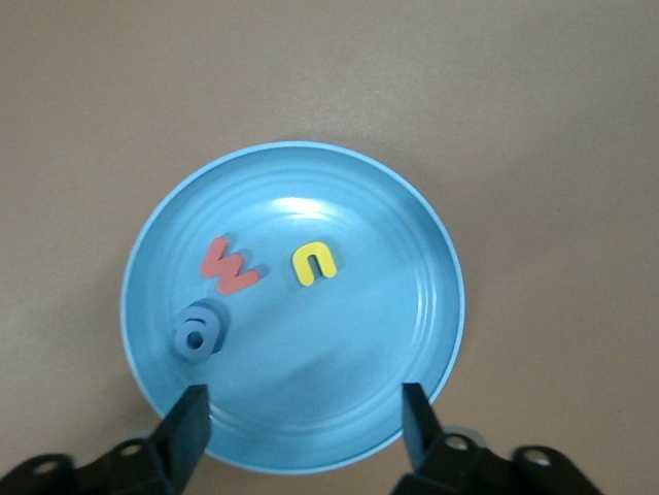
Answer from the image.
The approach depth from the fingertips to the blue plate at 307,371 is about 8.7 cm.
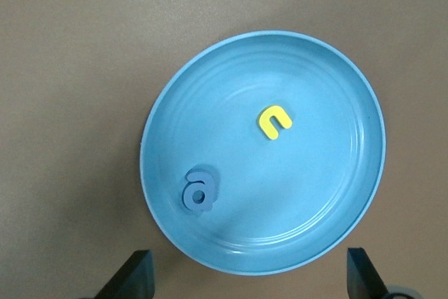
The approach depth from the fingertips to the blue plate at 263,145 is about 11.3 cm.
